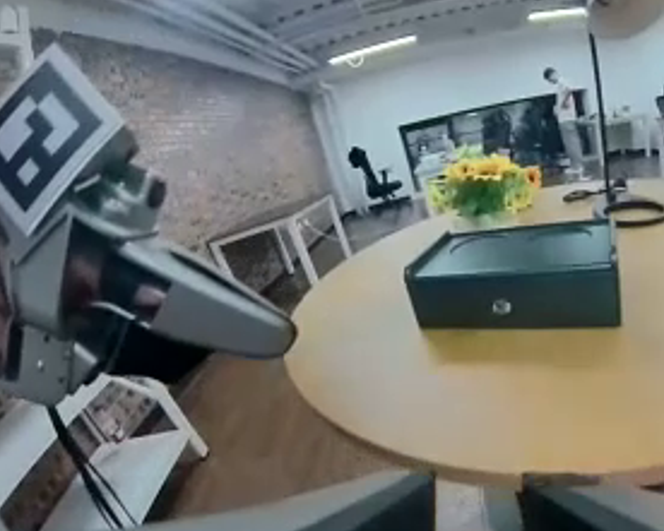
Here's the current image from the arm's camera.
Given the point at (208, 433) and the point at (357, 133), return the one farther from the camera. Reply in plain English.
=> The point at (357, 133) is farther.
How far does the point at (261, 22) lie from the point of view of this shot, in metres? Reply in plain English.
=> 4.15 m.
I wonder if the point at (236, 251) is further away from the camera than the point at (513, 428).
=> yes
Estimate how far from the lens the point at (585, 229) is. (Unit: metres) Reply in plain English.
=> Around 0.35 m.
